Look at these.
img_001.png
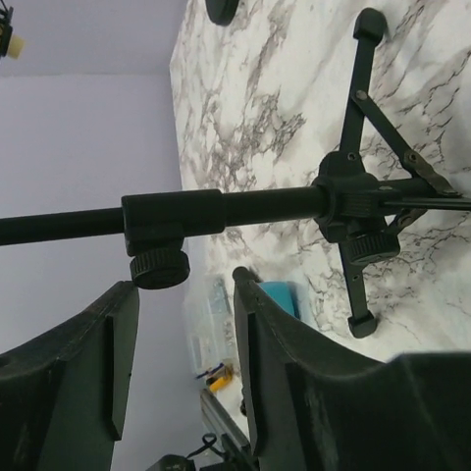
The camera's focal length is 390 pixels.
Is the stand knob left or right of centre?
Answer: left
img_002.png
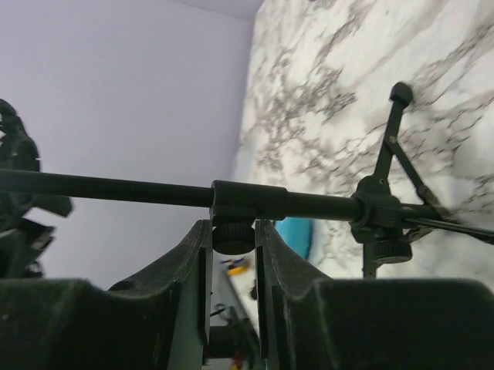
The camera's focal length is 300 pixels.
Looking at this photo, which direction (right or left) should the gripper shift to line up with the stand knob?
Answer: right
